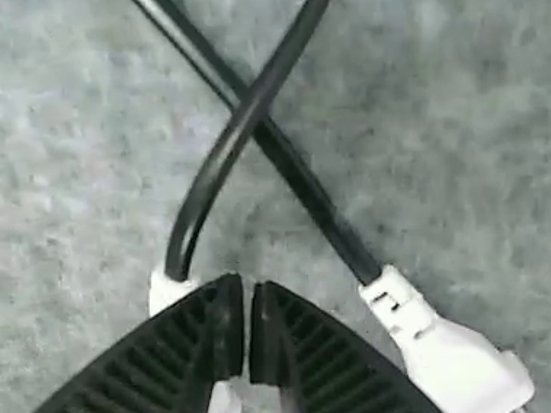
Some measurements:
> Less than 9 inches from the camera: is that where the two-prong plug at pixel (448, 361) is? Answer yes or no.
yes
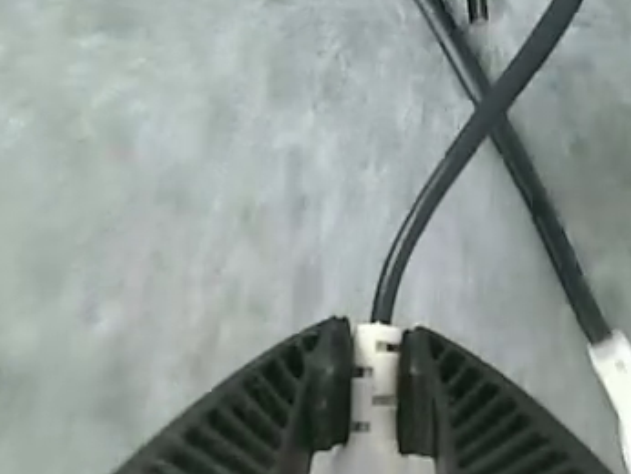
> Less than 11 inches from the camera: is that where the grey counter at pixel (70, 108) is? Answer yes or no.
yes
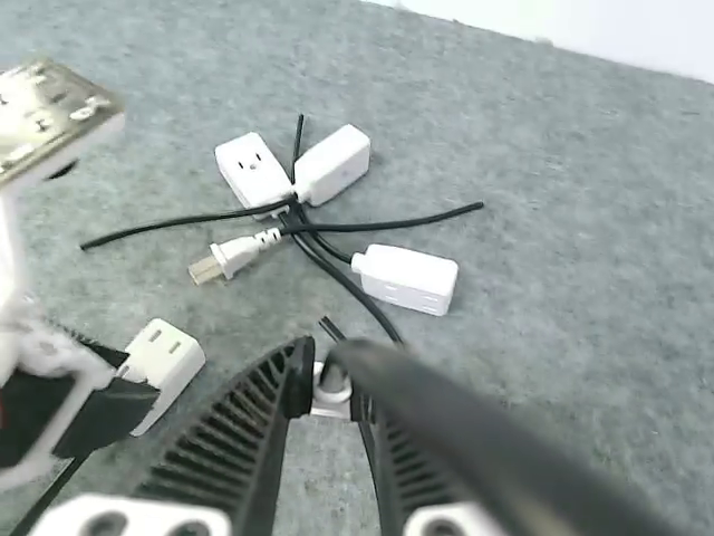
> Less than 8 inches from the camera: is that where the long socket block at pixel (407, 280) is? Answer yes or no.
no
